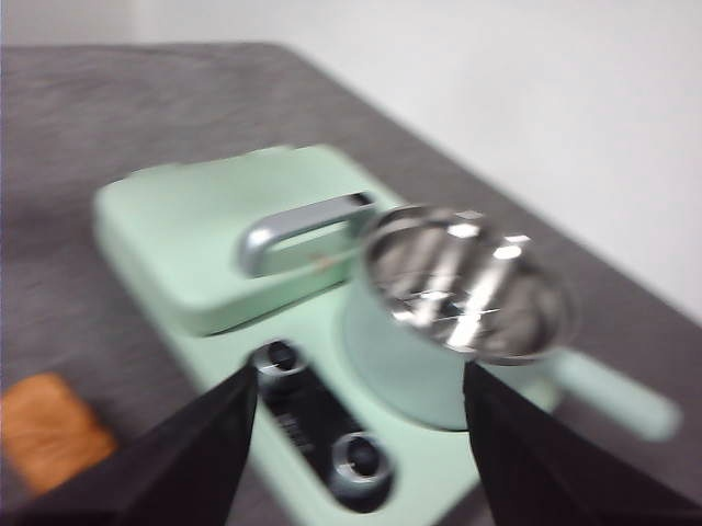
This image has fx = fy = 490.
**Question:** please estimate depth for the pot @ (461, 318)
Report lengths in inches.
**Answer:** 16 in.

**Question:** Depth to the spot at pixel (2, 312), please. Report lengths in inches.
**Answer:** 16 in.

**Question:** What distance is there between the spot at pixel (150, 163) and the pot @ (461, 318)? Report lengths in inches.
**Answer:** 16 in.

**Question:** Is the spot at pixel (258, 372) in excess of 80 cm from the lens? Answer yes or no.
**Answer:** No.

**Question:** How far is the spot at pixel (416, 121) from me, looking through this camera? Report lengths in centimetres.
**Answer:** 87 cm.

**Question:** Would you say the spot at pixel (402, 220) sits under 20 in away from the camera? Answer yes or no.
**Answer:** Yes.

